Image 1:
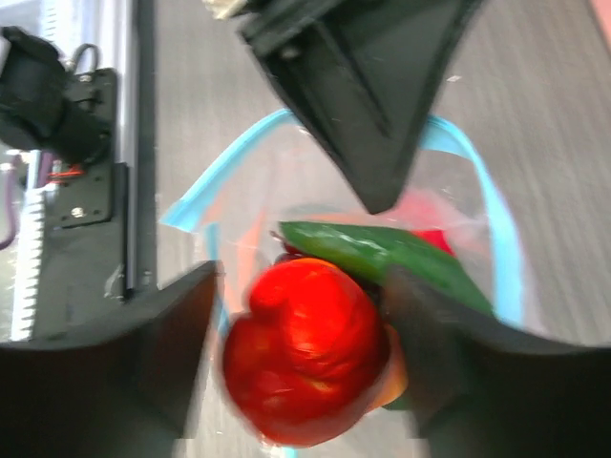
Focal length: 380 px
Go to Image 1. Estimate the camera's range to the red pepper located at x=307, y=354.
4.7 in.

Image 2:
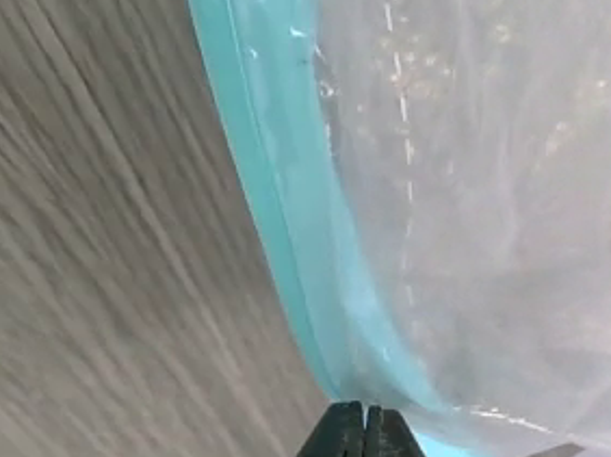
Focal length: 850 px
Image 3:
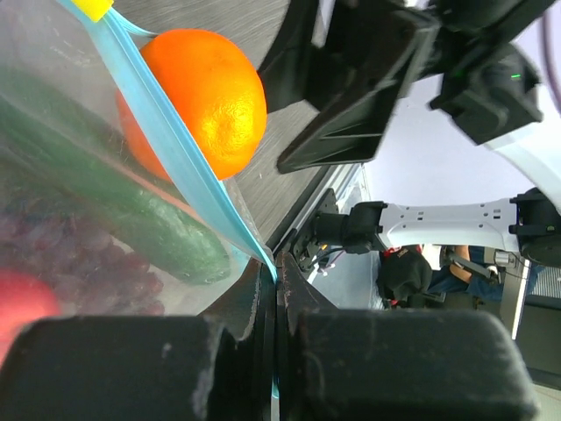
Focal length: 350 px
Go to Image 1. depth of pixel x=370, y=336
5.0 in.

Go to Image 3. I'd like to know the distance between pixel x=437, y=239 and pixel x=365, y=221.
4.8 in.

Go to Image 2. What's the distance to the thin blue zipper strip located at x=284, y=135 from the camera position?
6.0 in.

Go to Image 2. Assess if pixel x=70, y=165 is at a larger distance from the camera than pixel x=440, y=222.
No.

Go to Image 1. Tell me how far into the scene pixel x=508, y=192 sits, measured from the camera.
13.5 in.

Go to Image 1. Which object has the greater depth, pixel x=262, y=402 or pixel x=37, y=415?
Pixel x=262, y=402.

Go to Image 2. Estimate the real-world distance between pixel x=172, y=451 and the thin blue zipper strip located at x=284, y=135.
3.2 in.

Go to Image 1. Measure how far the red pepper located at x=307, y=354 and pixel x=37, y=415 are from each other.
3.0 in.

